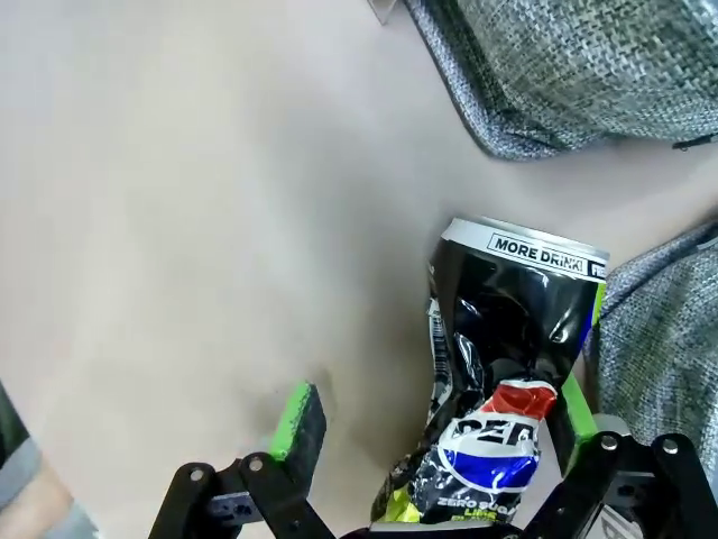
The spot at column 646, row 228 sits 14.5 centimeters from the camera.
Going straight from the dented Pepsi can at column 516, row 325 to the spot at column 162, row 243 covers 14.1 centimeters.
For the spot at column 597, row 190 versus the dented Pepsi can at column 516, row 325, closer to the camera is the dented Pepsi can at column 516, row 325.
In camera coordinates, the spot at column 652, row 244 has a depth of 14.5 centimeters.
